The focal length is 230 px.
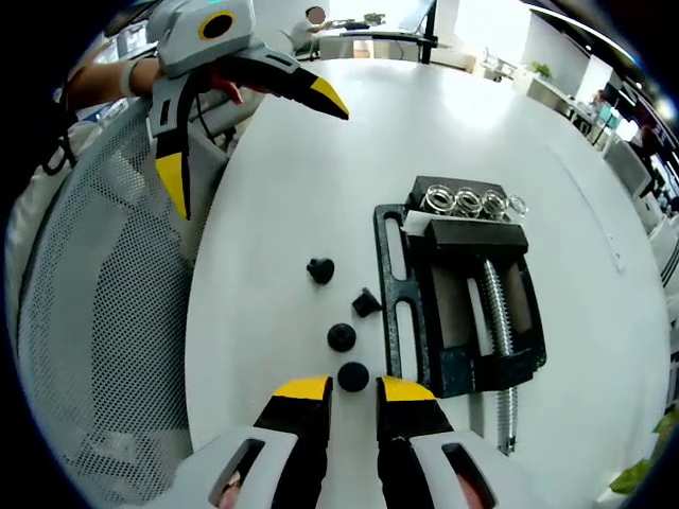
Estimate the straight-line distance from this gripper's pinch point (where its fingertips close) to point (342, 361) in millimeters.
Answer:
17

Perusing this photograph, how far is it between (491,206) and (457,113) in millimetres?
284

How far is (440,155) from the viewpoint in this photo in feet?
0.74

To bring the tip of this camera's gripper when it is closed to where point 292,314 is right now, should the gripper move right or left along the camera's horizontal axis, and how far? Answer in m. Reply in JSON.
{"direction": "left", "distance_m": 0.045}

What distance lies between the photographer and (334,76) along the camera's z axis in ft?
1.17

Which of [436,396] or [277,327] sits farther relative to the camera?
[277,327]

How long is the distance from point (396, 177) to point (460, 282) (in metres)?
0.13

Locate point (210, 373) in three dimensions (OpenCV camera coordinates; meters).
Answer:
(-0.105, 0.077, 0.132)

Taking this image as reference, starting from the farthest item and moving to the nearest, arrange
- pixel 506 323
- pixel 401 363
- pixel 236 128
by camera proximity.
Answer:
pixel 236 128, pixel 401 363, pixel 506 323

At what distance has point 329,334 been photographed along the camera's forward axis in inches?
5.58

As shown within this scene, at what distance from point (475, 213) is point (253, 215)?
7.17 inches

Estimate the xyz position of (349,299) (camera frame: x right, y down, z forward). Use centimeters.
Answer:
(-0.1, 2.0, 15.6)

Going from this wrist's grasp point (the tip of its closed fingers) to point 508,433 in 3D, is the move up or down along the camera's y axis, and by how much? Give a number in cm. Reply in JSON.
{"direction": "down", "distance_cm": 3.1}

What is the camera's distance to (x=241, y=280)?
0.534 feet

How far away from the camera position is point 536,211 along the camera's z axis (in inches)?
7.64

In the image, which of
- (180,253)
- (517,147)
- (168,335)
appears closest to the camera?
(168,335)

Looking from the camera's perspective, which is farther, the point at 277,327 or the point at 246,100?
the point at 246,100

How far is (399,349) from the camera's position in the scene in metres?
0.14

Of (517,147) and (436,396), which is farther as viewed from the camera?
(517,147)

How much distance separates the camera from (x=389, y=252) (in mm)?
169

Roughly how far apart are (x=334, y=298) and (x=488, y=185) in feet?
0.50

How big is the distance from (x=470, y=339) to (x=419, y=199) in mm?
98

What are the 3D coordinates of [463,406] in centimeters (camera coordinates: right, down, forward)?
(7.8, 9.4, 12.1)

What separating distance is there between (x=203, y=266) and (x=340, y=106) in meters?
0.19

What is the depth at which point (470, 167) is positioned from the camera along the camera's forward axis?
0.22 meters

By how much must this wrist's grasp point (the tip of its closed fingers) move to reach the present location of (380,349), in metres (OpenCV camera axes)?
(0.016, -0.010, 0.016)

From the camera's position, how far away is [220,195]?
8.02 inches
